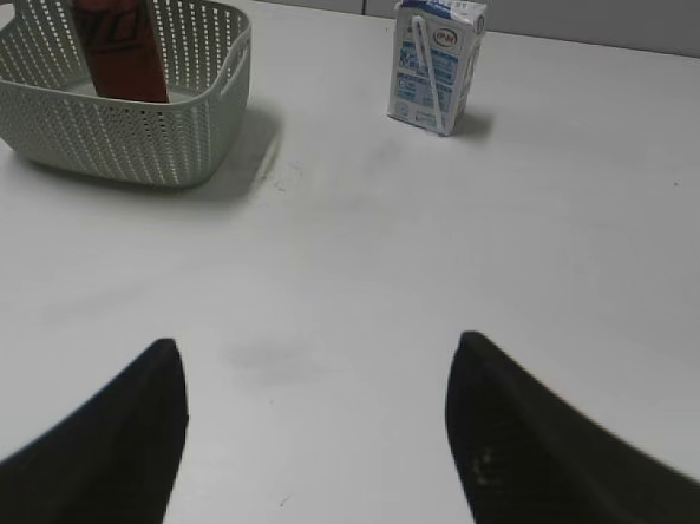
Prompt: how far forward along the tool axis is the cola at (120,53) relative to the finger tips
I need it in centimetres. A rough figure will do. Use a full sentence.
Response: Along the gripper's pointing direction, the cola at (120,53) lies ahead of the fingertips by 34 centimetres.

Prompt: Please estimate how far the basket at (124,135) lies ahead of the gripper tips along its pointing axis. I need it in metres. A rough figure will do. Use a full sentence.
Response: Along the tool axis, the basket at (124,135) sits beyond the tool tip by 0.30 metres.

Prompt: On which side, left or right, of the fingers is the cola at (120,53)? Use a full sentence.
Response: Relative to the end effector, the cola at (120,53) falls on the left.

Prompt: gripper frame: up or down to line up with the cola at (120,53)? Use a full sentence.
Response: In the gripper's own frame, pointing straight at the cola at (120,53) requires the gripper to move up.

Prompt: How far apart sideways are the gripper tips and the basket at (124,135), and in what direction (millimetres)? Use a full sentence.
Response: Seen from the wrist camera, the basket at (124,135) is offset from the fingertips by 128 millimetres left.

